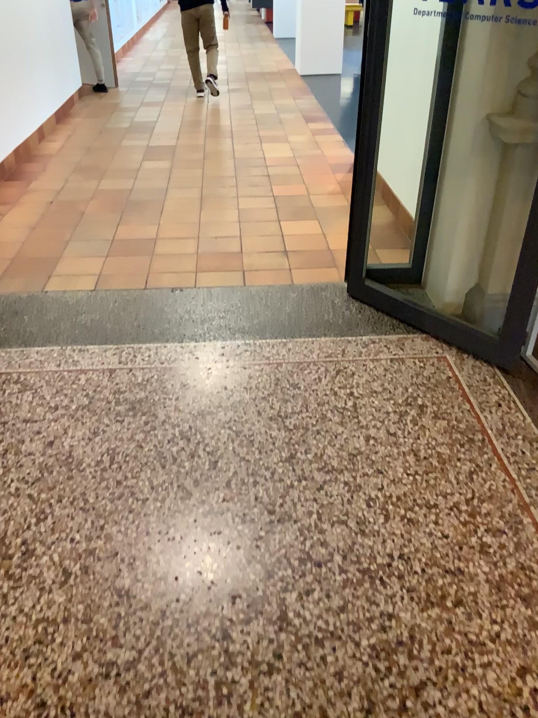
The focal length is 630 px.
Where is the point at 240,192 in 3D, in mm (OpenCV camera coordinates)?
(-198, -1177, 4419)

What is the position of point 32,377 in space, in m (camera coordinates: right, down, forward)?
(-0.94, 0.07, 2.47)

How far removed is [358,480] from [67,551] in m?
0.90

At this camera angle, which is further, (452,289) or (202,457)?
(452,289)

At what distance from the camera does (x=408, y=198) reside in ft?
11.9

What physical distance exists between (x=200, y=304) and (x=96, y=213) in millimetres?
1499

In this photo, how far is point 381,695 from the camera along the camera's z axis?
55.6 inches

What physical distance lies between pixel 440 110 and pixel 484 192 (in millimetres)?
387

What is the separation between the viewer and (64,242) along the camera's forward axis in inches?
144

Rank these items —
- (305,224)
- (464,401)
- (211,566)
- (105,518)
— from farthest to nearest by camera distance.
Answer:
1. (305,224)
2. (464,401)
3. (105,518)
4. (211,566)

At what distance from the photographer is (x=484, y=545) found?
177 centimetres

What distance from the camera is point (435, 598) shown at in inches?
64.1

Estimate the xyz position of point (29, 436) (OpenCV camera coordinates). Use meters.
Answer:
(-0.83, 0.27, 2.17)

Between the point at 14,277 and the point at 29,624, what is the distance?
2.16 m

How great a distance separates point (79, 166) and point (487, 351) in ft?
12.2

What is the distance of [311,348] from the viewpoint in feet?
8.74

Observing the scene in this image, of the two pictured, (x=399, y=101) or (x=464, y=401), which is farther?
(x=399, y=101)

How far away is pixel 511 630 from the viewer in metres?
1.55

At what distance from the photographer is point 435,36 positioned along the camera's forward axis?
3.21 meters

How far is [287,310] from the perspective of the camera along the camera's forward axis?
2943mm

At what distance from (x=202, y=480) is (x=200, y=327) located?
97 cm

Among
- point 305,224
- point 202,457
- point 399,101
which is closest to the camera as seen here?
point 202,457
